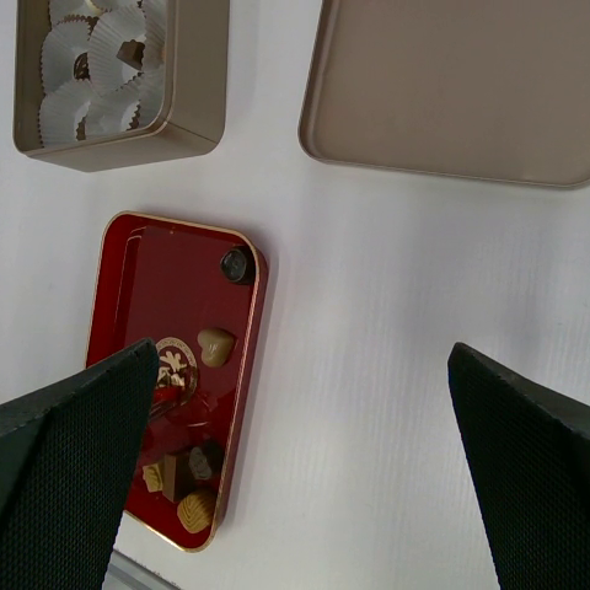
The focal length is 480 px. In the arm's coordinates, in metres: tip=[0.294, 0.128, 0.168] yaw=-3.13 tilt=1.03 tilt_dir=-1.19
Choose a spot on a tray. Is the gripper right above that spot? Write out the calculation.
Tray: at (162, 289)
Where the gripper would land: (439, 339)
Error right in the picture: about -0.224 m
Error up in the picture: about 0.035 m
Picture right, in the arm's axes = (cos(yaw), sin(yaw)) = (cos(-3.13), sin(-3.13)) = (-1.000, -0.012)
Picture up, in the arm's axes = (-sin(yaw), cos(yaw)) = (0.012, -1.000)
Move = error right * picture right + error up * picture up = -0.224 * (-1.000, -0.012) + 0.035 * (0.012, -1.000) = (0.224, -0.032) m
New position = tip + move = (0.294, 0.128) + (0.224, -0.032) = (0.518, 0.096) m
Length of the move = sqrt(0.224^2 + (-0.032)^2) = 0.226 m
Lined up (within 0.02 m)? 0.226 >= 0.02, so no
